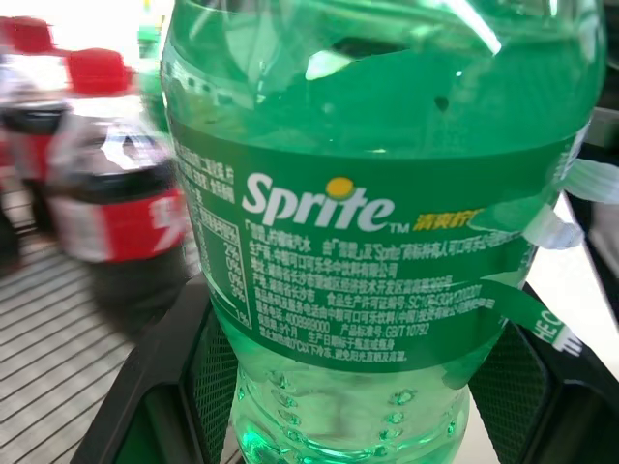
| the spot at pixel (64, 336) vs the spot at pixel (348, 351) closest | The spot at pixel (348, 351). |
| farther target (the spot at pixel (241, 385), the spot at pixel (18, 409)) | The spot at pixel (18, 409). |
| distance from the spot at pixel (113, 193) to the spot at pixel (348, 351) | 6.3 inches. |
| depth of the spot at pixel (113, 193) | 7.0 inches. |
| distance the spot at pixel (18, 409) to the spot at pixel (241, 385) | 7.1 inches. |
